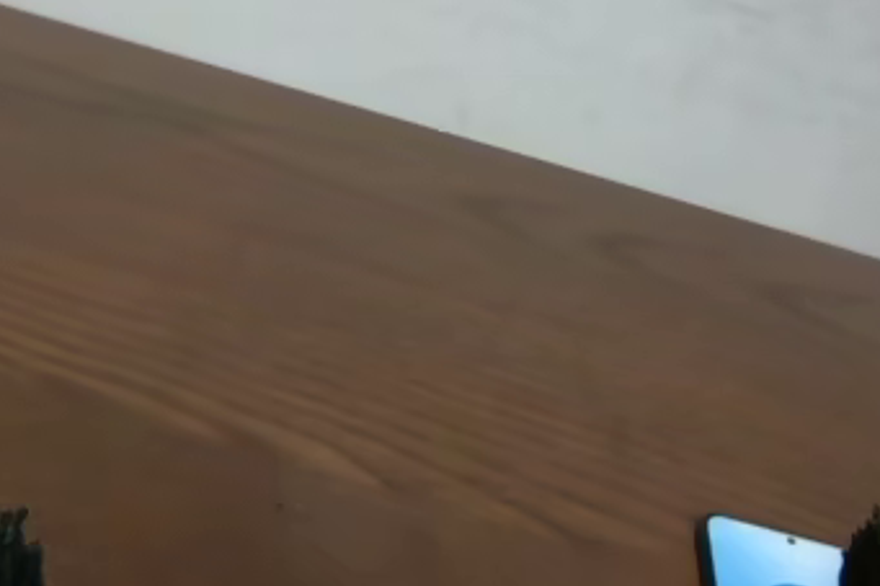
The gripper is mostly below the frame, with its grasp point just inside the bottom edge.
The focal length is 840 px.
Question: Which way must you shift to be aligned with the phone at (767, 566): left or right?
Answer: Right.

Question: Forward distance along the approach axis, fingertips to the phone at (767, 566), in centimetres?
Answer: Approx. 17.0 cm.

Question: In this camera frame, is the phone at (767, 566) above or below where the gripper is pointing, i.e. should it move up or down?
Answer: Down.

